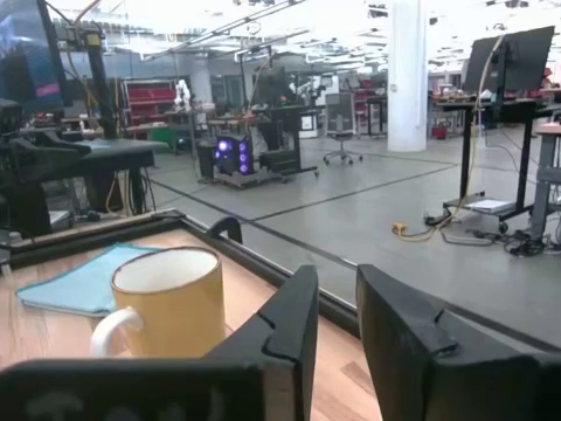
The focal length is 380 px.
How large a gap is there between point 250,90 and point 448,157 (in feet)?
9.631

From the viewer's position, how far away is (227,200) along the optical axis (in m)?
4.167

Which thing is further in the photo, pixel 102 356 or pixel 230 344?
pixel 102 356

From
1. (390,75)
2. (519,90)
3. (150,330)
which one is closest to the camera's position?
(150,330)

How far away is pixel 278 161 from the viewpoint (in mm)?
4797

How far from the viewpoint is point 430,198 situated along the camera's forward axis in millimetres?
3775

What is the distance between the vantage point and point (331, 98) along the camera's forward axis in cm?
542.0

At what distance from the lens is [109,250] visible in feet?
2.309

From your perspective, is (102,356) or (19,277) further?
(19,277)

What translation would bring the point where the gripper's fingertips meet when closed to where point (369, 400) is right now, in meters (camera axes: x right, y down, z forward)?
(0.062, 0.146, 0.215)

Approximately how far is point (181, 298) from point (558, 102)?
341.8cm

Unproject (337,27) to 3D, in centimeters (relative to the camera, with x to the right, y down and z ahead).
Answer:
(83.6, -268.9, 551.2)

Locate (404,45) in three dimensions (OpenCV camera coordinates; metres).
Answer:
(1.643, -2.182, 4.899)

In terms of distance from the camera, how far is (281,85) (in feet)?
15.544

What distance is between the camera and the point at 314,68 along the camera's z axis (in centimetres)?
558.9

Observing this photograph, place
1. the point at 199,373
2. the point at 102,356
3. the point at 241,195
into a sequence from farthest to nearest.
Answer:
the point at 241,195 → the point at 102,356 → the point at 199,373

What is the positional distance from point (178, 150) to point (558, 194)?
4.902m

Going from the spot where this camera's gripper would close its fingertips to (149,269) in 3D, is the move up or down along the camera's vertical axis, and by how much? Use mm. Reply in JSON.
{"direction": "down", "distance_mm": 33}

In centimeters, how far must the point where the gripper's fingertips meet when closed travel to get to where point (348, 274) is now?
232.0

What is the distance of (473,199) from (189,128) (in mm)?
3911

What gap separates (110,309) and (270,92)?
4564 mm

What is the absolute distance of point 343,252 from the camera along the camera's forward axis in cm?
267.9

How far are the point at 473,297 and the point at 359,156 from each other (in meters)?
4.067

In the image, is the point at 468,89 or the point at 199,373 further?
the point at 468,89

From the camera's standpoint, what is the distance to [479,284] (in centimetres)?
212.0

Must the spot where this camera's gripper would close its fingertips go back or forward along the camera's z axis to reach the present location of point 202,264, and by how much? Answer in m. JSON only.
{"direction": "forward", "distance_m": 0.230}

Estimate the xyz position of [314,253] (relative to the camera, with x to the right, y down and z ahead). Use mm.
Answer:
(247, 303, 2685)
